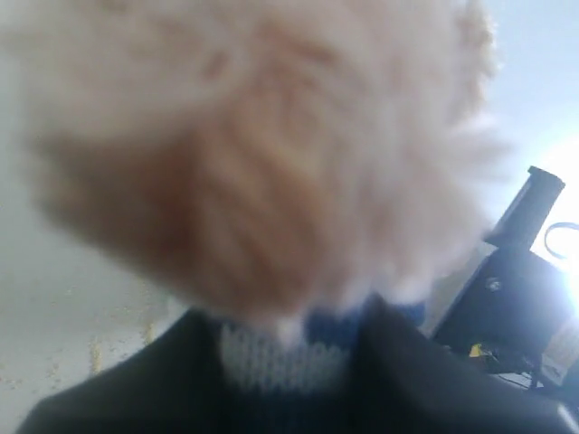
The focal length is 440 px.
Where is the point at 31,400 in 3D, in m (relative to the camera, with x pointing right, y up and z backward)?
(-0.125, -0.099, -0.218)

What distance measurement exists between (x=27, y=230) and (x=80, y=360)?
0.253ft

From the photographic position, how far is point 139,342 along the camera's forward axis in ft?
0.951

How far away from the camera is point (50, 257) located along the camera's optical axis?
24.5 centimetres

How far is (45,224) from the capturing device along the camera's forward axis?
0.809ft

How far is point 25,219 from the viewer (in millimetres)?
237

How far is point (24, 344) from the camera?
221mm

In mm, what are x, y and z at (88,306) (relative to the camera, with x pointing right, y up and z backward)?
(-116, -64, -260)

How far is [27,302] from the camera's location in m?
0.228

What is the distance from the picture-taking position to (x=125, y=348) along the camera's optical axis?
0.278 m

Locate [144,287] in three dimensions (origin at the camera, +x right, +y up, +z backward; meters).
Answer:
(-0.098, -0.062, -0.305)

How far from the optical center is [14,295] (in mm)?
223

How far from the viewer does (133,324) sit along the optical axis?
0.945 ft
